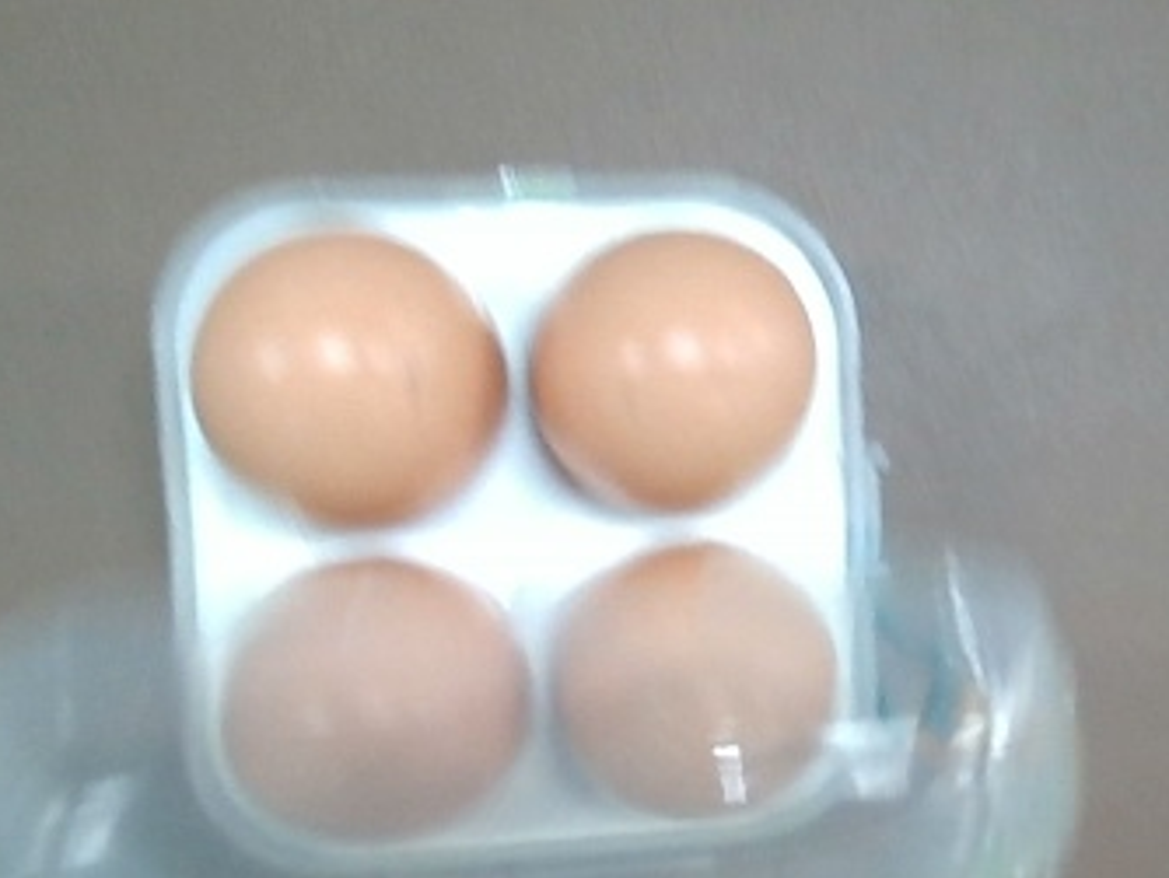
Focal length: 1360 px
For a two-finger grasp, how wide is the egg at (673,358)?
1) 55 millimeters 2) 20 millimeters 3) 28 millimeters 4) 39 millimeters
4
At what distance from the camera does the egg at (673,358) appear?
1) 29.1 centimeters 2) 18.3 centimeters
2
